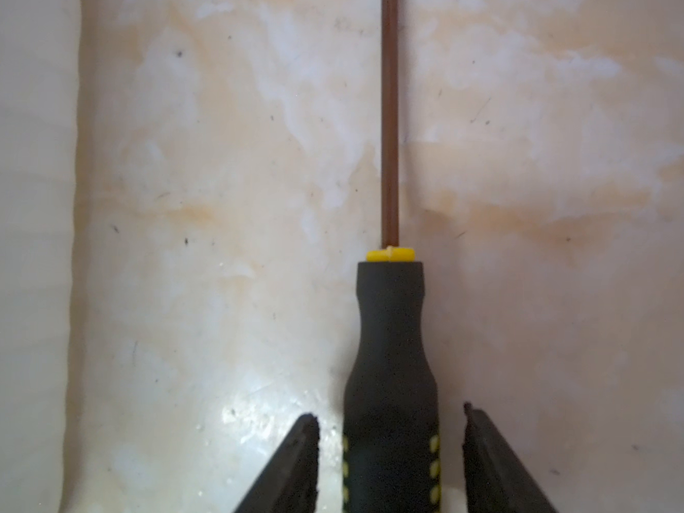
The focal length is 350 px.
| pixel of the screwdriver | (389, 371) |
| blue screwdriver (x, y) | No blue screwdriver visible |
